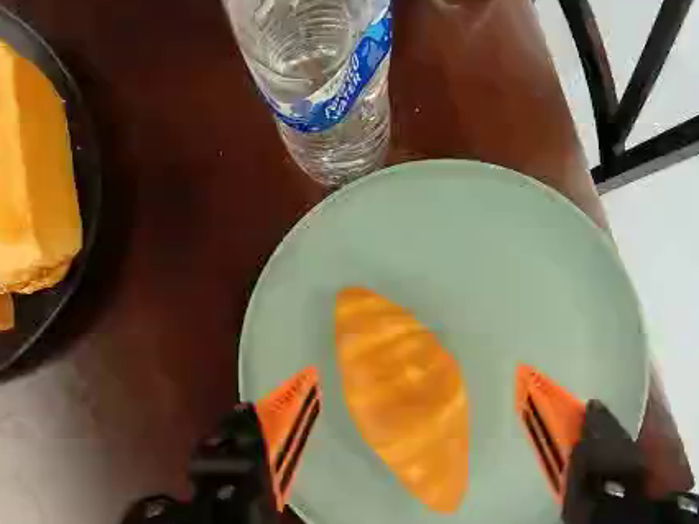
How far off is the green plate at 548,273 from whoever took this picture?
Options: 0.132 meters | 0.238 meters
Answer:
0.238 meters
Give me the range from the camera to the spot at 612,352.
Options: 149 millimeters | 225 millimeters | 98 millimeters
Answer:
225 millimeters
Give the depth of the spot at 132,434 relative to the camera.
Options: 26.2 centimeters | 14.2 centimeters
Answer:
26.2 centimeters
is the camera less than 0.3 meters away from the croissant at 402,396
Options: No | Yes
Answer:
Yes
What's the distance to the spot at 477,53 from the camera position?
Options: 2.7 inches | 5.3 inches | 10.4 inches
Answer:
10.4 inches
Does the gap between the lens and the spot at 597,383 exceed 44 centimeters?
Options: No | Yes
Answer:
No
